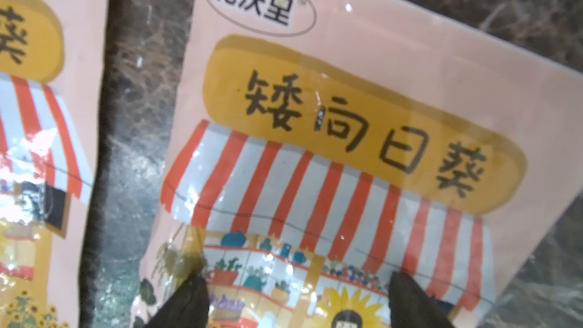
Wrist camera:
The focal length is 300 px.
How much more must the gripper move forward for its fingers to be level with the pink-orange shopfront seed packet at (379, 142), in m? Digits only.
0.008

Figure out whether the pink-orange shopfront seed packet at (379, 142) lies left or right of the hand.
right

